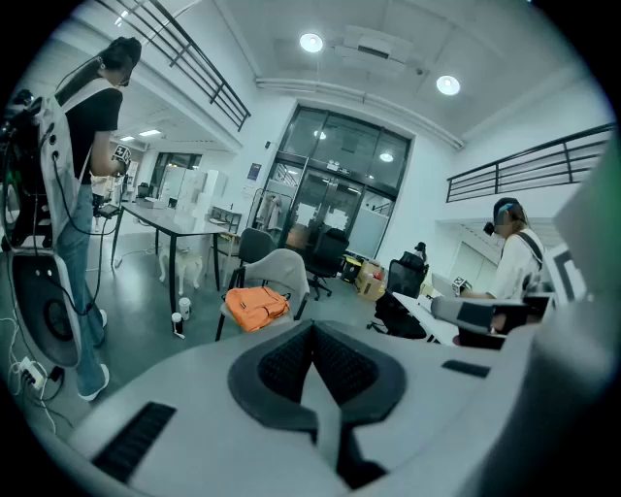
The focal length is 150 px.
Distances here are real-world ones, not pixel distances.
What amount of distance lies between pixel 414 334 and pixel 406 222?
2977 mm

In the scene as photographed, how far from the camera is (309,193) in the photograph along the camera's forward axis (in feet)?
12.29

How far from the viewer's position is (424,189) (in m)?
3.08

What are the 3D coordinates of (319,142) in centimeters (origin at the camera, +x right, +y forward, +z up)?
(31.2, 359.7, 299.8)

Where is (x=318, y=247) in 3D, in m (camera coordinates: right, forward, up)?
(0.178, 2.580, 0.026)

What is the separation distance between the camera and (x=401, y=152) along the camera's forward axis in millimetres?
3387

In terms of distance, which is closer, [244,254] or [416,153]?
[244,254]

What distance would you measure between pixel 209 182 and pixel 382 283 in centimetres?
494.5

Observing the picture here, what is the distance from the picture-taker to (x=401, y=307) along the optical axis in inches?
59.89

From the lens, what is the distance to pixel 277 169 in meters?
3.81

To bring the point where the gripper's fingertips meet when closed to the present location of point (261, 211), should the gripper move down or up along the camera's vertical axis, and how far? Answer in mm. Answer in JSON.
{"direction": "up", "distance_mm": 960}

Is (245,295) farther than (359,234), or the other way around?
(359,234)

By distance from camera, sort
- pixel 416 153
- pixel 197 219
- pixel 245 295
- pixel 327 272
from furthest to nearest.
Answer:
1. pixel 416 153
2. pixel 327 272
3. pixel 197 219
4. pixel 245 295

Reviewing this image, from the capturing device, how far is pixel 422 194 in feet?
10.19

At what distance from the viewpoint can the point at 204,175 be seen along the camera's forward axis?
323.1cm

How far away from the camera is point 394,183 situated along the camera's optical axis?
3.51 metres

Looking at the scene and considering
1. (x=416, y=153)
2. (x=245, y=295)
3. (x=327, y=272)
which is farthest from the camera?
(x=416, y=153)

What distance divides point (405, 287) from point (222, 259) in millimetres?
2587

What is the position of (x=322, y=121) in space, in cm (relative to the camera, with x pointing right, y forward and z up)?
(41.1, 351.0, 372.8)

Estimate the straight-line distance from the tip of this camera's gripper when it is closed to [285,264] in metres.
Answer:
1.02

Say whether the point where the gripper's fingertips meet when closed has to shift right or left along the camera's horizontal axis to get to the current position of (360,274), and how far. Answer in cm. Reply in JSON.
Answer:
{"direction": "right", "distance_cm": 120.5}

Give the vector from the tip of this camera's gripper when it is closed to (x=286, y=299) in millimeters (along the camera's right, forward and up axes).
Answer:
(-162, 885, -306)

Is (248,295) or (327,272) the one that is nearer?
(248,295)

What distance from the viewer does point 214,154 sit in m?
3.56

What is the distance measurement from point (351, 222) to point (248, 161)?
127.15 inches

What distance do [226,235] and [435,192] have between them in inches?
186.48

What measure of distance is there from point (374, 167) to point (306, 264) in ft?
10.89
